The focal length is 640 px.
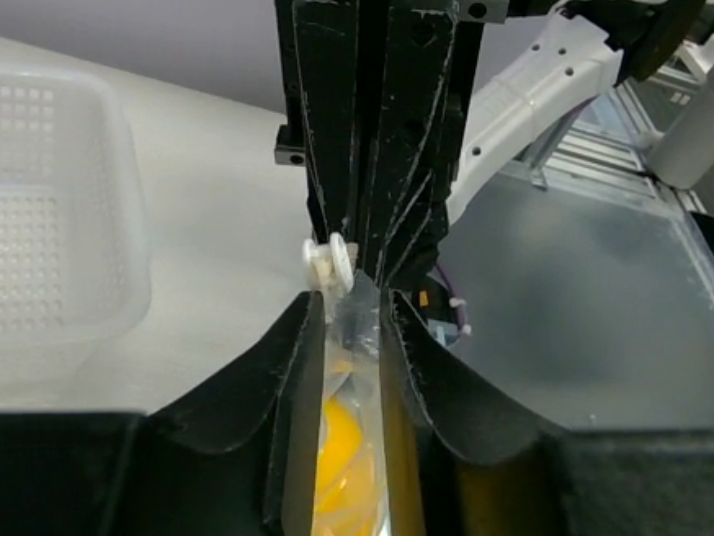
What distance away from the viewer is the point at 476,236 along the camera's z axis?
0.723m

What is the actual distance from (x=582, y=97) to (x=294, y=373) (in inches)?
18.82

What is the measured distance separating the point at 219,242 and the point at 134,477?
566mm

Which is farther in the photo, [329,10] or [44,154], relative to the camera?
[44,154]

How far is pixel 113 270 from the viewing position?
0.430 meters

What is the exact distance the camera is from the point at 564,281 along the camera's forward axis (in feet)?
2.371

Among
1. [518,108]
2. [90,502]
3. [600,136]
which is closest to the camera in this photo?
[90,502]

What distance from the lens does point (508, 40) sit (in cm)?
76.8

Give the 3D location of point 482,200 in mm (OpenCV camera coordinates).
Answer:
(152, -83, 770)

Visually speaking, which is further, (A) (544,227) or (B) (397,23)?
(A) (544,227)

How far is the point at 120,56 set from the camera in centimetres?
73.7

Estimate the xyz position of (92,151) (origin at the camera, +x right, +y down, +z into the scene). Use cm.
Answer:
(-21.6, -9.5, 51.0)

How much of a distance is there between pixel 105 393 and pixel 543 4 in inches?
14.99

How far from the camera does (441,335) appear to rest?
60.6 cm

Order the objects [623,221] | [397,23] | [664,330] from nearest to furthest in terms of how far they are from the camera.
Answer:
1. [397,23]
2. [664,330]
3. [623,221]

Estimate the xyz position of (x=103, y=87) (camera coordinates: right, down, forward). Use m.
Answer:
(-0.206, -0.147, 0.506)

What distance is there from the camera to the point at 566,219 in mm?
806

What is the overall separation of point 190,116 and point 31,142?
19.9cm

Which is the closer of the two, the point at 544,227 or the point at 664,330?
the point at 664,330

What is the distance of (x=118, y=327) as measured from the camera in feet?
1.242

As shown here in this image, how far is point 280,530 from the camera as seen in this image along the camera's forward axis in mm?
67

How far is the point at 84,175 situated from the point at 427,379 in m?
0.499

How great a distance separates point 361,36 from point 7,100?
0.408 metres
